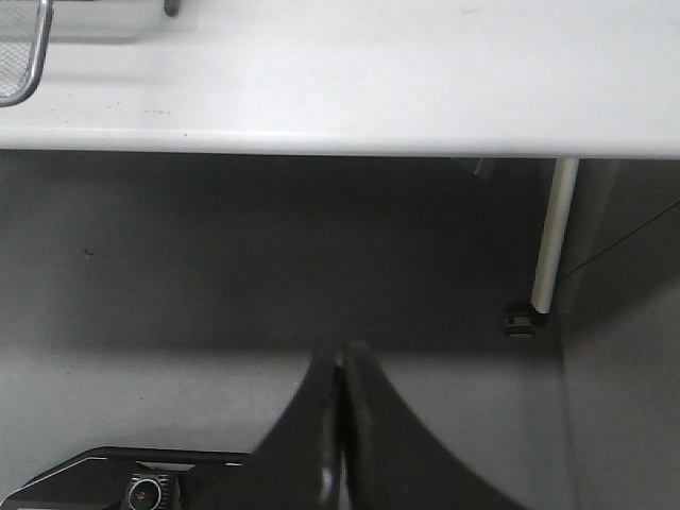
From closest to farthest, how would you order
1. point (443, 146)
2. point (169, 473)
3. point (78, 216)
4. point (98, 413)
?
point (443, 146) → point (169, 473) → point (98, 413) → point (78, 216)

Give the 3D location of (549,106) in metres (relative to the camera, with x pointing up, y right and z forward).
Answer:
(0.106, 0.166, 0.409)

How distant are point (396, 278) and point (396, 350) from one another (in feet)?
0.485

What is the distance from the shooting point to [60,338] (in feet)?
3.510

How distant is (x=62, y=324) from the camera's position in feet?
3.544

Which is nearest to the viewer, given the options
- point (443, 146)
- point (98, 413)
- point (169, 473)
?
point (443, 146)

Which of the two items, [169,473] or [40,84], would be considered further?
[169,473]

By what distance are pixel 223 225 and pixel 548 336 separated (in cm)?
71.5

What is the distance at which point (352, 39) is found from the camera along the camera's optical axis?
430mm

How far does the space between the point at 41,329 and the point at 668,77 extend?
1129 millimetres

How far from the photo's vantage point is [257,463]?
70 mm

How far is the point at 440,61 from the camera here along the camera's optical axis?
42.3 centimetres

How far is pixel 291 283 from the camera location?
1.105m

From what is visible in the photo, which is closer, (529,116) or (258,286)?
(529,116)

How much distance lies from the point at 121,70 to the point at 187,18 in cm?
7.0

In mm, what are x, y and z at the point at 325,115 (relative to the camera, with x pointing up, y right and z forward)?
(99, -9, 406)

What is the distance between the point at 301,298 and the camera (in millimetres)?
1095

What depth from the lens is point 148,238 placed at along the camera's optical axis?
44.81 inches

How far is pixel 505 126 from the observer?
0.403 meters

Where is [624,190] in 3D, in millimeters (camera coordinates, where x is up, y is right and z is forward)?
(73, 401, 737)

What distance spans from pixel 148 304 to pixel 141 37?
0.764 m

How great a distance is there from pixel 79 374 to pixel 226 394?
0.296 metres
